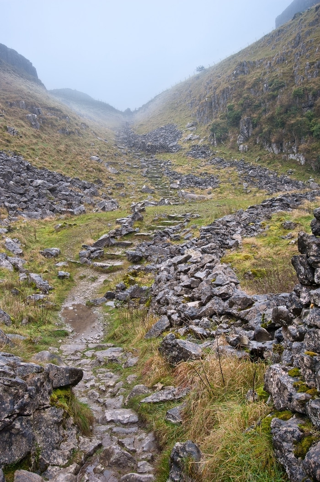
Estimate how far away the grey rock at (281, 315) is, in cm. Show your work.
Edge pixels: (271, 315), (292, 315)
Actual span ≈ 33.5 cm
Apparent span = 292 − 271 = 21 px
Focal length ≈ 280 px
Depth = focal length × actual span ÷ apparent span = 280 × 33.5 ÷ 21 = 446.7 cm
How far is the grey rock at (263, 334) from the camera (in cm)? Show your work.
Edge pixels: (253, 338), (272, 338)
Actual span ≈ 34.1 cm
Apparent span = 272 − 253 = 19 px
Depth = focal length × actual span ÷ apparent span = 280 × 34.1 ÷ 19 = 502.5 cm
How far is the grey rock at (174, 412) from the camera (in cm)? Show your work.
Edge pixels: (177, 405), (177, 424)
Actual span ≈ 27.9 cm
Apparent span = 424 − 405 = 19 px
Depth = focal length × actual span ÷ apparent span = 280 × 27.9 ÷ 19 = 411.2 cm
